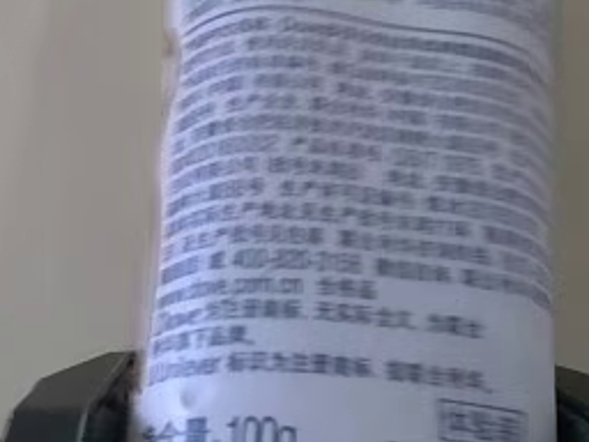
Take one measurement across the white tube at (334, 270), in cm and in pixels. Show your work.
Physical size ≈ 3.5 cm
Edge pixels: (155, 270), (548, 270)
Apparent size = 548 - 155 = 393 px
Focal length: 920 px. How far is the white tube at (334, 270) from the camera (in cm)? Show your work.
Distance from the camera = focal length × physical size / apparent size = 920 × 3.5 / 393 = 8.2 cm
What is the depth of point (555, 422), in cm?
7.9
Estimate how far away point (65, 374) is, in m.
0.087
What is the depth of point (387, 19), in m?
0.087
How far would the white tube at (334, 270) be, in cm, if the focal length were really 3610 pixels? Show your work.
Distance from the camera = focal length × physical size / apparent size = 3610 × 3.5 / 393 = 32.2 cm
